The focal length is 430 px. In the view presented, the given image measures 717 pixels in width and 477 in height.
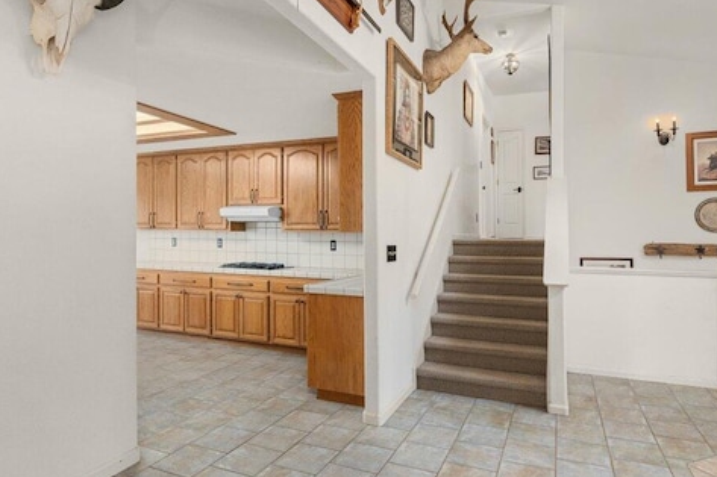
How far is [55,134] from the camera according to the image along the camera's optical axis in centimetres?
195

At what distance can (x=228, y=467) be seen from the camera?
2.34 metres

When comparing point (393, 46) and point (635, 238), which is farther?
point (635, 238)

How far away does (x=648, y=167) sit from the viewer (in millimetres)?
4746

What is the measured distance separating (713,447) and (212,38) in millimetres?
3945

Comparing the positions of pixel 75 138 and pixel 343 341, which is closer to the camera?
pixel 75 138

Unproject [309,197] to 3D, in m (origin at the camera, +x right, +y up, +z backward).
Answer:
(-0.55, 0.47, -4.95)

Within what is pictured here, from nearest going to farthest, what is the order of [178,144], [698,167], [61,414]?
[61,414] → [698,167] → [178,144]

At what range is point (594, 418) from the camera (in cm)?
293

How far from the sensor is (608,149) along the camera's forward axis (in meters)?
4.90

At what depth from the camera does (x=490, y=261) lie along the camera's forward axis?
429cm

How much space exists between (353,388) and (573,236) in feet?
11.1

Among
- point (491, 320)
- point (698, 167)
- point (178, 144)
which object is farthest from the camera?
point (178, 144)

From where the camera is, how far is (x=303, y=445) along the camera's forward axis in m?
2.58

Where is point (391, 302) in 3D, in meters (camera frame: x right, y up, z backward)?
(0.24, -0.45, -3.05)

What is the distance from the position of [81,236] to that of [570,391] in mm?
3590

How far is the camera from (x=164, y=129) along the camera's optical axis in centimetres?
536

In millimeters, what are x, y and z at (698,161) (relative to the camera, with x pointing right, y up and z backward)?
(3706, 843, -4544)

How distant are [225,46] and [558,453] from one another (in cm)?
323

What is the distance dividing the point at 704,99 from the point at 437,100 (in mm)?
2994

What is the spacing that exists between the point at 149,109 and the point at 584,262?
491 centimetres

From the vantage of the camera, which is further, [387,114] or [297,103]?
[297,103]

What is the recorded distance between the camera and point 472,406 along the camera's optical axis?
315 cm
